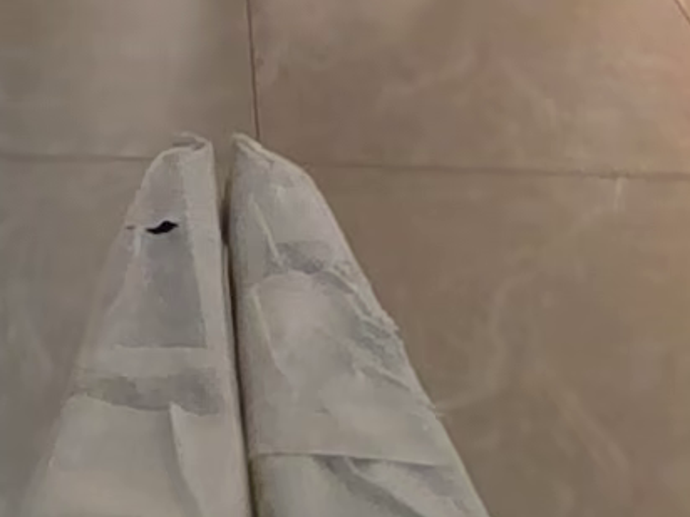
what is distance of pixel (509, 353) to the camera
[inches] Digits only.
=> 43.1
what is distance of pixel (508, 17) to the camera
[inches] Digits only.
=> 62.0
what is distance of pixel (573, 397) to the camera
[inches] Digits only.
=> 42.0
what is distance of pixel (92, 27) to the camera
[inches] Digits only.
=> 56.3
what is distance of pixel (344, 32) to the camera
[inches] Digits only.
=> 58.9
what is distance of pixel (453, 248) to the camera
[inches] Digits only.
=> 47.1
